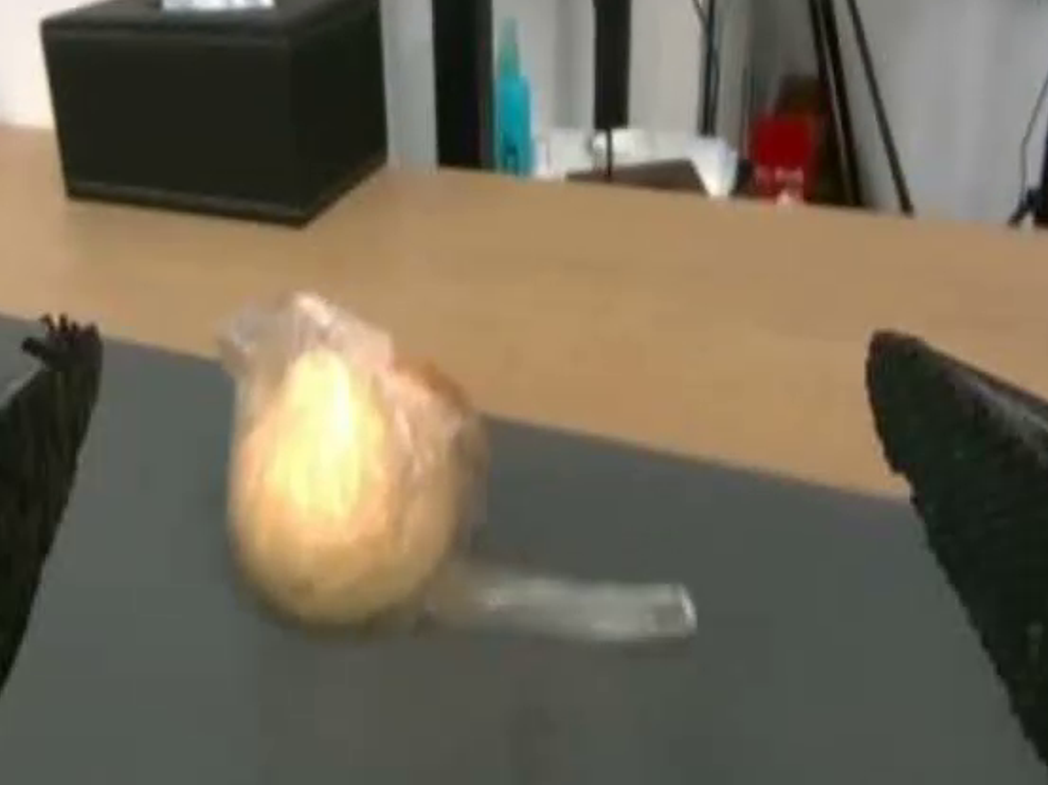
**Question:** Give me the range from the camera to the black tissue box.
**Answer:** It's roughly 57.6 cm from the lens.

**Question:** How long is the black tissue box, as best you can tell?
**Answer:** 22.4 cm end to end.

